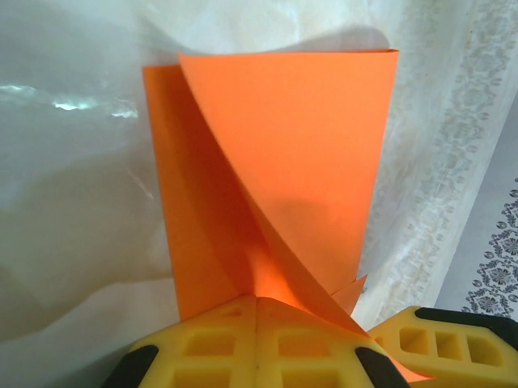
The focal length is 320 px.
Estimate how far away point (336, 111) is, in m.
0.09
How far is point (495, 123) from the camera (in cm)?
38.9
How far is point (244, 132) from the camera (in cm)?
7.0
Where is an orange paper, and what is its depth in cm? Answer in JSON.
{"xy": [269, 139], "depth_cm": 7.6}
